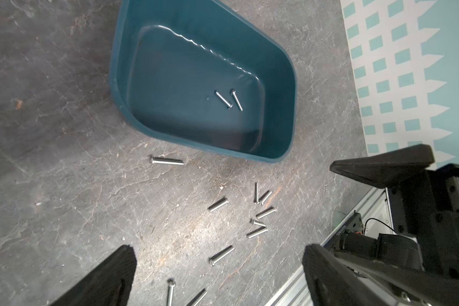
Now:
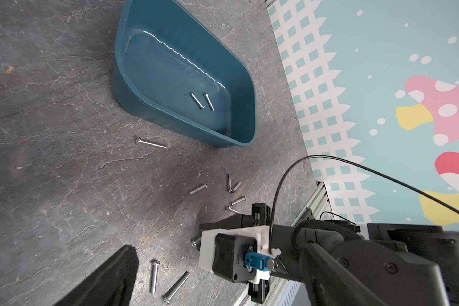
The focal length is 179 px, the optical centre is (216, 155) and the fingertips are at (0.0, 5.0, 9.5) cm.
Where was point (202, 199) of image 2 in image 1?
[224, 214]
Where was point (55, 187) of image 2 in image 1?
[72, 218]
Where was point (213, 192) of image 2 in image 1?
[237, 206]
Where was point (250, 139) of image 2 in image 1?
[283, 151]
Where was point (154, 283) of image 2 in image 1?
[171, 301]
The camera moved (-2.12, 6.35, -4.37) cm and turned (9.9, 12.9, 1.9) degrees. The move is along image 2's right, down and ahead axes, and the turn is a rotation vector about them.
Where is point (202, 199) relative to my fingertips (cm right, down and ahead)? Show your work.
Same point in image 1: (224, 214)
Lens distortion: small
Corrected for the turn = (224, 214) rotated by (-9.9, -12.9, -1.9) degrees = (185, 252)
Parallax in y = 252 - 199 = 53 px
Pixels from centre = 252 - 155 = 97 px
Depth = (focal length * move down - pixels from centre * move ahead) / parallax = (179 * 6.35 - 97 * (-4.37)) / 53 = (1136.65 - (-423.89)) / 53 = 1560.54 / 53 = 29.4 cm
Right of the camera ≈ -2.3 cm
Down from the camera ≈ 6.8 cm
From the fingertips = (right, down, depth) - fingertips = (-2.3, 6.8, 29.4) - (0.0, 5.0, 9.5) = (-2.3, 1.8, 19.9) cm
Would closing now pinch that exact spot? no
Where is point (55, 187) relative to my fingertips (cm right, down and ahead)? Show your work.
Same point in image 1: (72, 218)
Lens distortion: small
Corrected for the turn = (72, 218) rotated by (-9.9, -12.9, -1.9) degrees = (-29, 287)
Parallax in y = 287 - 187 = 100 px
Pixels from centre = 287 - 155 = 132 px
Depth = (focal length * move down - pixels from centre * move ahead) / parallax = (179 * 6.35 - 132 * (-4.37)) / 100 = (1136.65 - (-576.84)) / 100 = 1713.49 / 100 = 17.1 cm
Right of the camera ≈ -15.5 cm
Down from the camera ≈ 2.9 cm
From the fingertips = (right, down, depth) - fingertips = (-15.5, 2.9, 17.1) - (0.0, 5.0, 9.5) = (-15.5, -2.1, 7.6) cm
Would closing now pinch that exact spot? no
